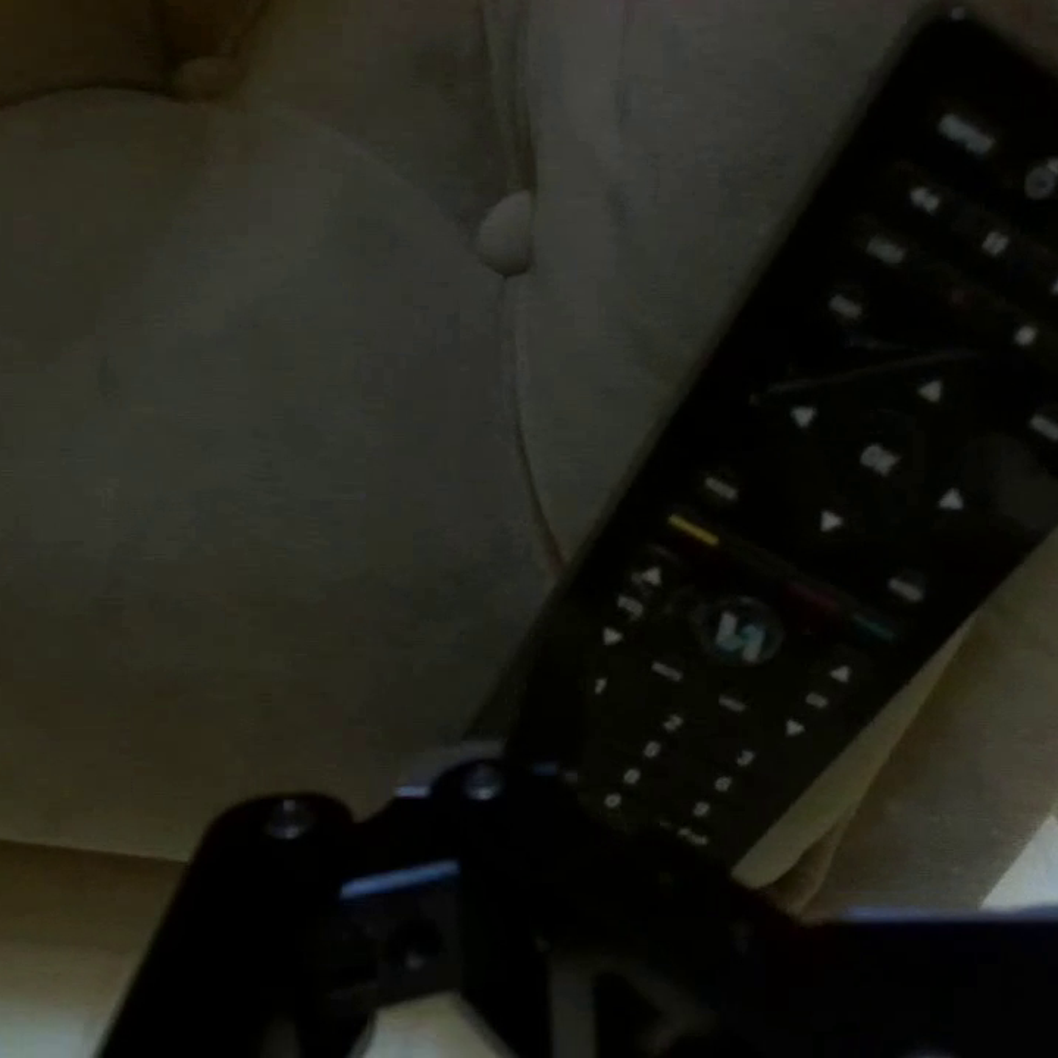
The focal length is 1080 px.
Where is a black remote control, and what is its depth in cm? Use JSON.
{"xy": [1020, 274], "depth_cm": 13.6}
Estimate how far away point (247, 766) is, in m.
0.217
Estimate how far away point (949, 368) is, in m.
0.144
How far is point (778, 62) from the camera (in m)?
0.159
